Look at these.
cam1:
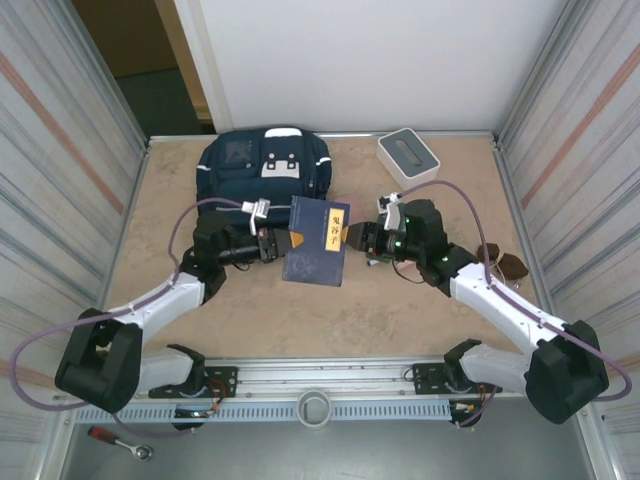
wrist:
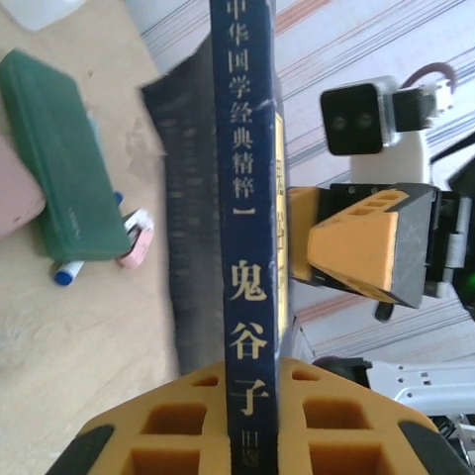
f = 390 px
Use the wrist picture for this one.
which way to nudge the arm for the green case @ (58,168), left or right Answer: left
